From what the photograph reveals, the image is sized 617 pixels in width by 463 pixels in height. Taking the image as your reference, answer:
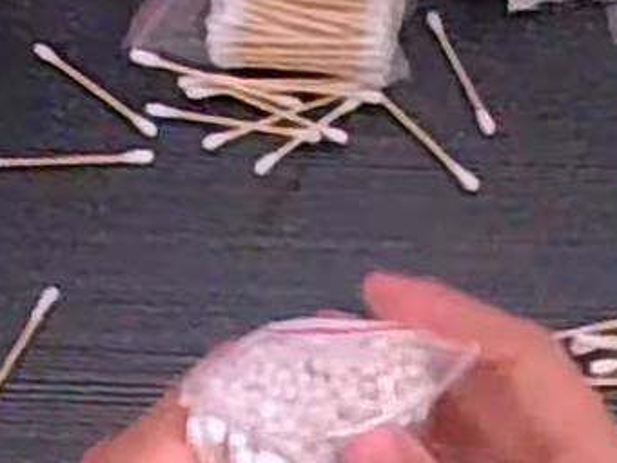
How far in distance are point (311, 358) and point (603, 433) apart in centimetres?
7.2

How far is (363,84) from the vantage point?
50.8cm

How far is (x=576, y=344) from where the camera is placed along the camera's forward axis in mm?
447

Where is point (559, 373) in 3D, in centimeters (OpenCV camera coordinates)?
(5.9, 3.4, 31.2)

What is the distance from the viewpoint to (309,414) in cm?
31.5

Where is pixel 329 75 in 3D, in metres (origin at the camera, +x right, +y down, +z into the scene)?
(0.008, -0.061, 0.505)

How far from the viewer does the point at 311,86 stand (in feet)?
1.68

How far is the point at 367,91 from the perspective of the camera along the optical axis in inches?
20.05

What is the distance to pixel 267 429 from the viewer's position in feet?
1.02

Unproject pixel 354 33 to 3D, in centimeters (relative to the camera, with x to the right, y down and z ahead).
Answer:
(1.8, -7.6, 49.9)

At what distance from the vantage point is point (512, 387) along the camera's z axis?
31.5cm

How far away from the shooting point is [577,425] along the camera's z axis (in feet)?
1.01

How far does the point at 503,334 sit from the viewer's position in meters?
0.32
